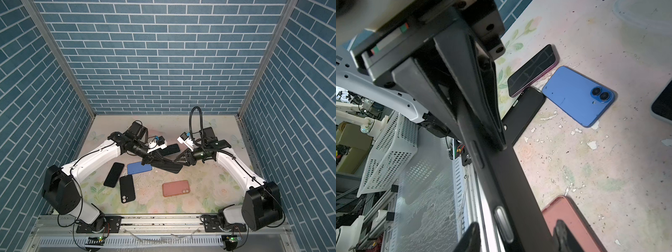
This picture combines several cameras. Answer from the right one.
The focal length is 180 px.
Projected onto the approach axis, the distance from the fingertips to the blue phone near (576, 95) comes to 27 cm.
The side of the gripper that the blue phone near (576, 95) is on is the right.
